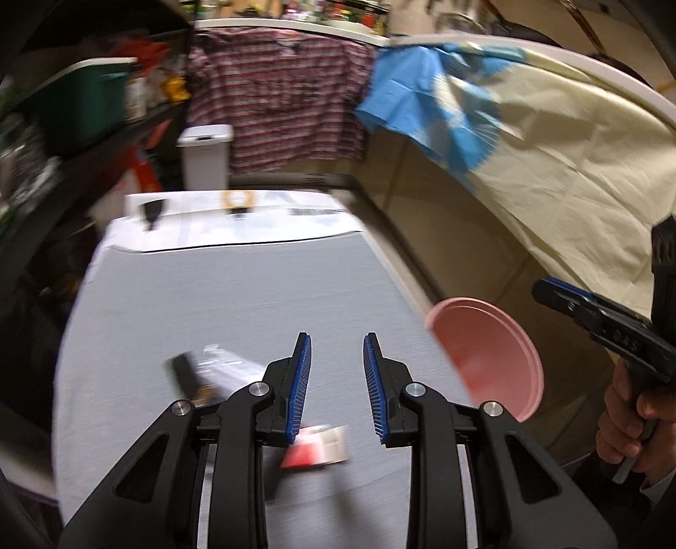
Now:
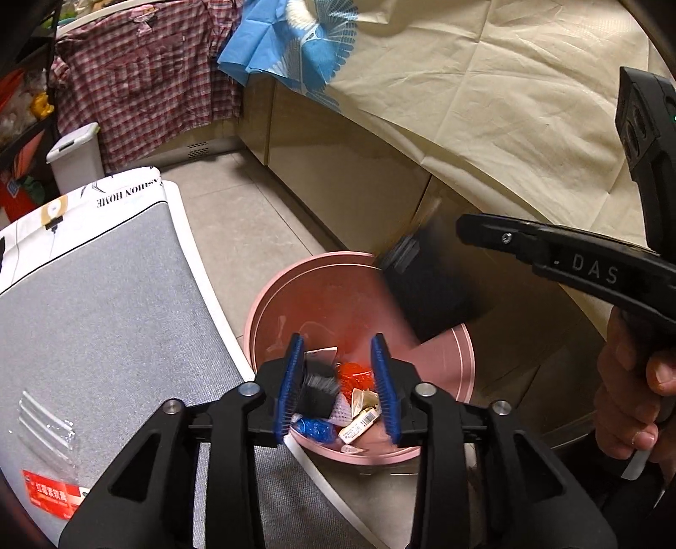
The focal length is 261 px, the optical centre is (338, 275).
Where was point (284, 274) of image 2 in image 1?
[442, 306]
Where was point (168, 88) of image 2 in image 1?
[302, 116]
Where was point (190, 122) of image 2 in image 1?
[316, 152]
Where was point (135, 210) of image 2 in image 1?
[333, 231]
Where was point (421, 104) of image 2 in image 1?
[536, 210]
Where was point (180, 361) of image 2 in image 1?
[408, 344]
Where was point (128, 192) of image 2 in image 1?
[318, 212]
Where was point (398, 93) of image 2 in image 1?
[523, 197]
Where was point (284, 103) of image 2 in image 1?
[415, 164]
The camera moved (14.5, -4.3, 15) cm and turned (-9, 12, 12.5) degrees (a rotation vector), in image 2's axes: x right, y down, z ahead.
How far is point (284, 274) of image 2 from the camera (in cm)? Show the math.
In image 1: (442, 306)
Lens distortion: too large to triangulate
Estimated depth ≈ 28.5 cm
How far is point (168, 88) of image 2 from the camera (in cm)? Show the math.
In image 1: (302, 116)
Lens distortion: too large to triangulate
Estimated depth ≈ 63.0 cm
